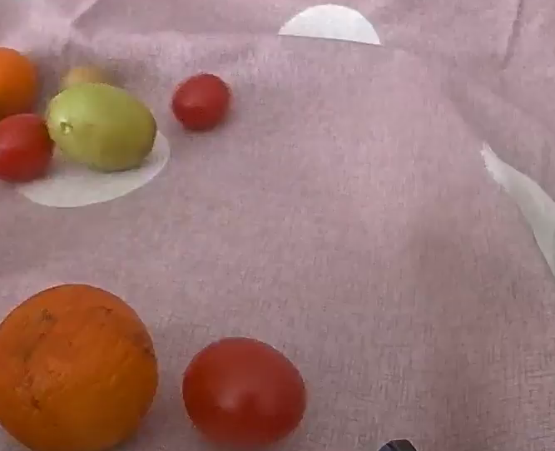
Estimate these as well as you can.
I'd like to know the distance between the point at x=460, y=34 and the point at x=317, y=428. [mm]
280

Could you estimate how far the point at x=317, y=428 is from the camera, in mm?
122

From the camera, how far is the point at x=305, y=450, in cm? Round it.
12

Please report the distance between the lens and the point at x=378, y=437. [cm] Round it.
12

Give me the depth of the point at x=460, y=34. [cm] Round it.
31

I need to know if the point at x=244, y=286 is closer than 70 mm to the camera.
no

